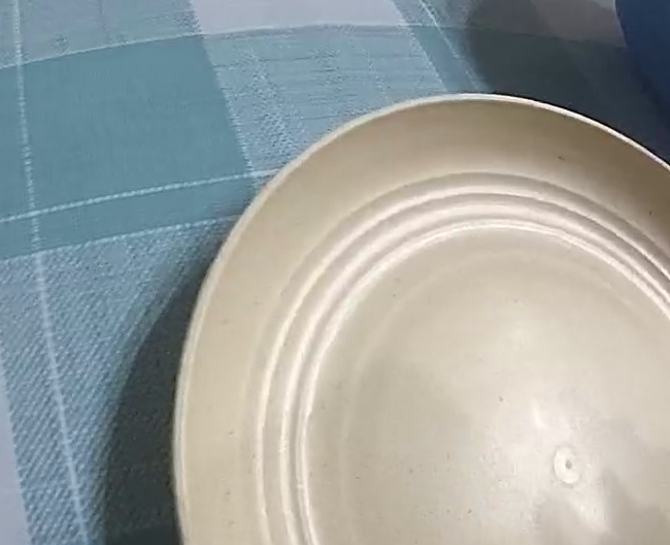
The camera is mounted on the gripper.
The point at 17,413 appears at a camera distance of 0.13 meters.
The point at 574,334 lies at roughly 0.17 meters from the camera.
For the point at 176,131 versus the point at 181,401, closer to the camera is the point at 181,401.
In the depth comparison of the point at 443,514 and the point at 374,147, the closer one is the point at 443,514.
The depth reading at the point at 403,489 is 0.14 meters.
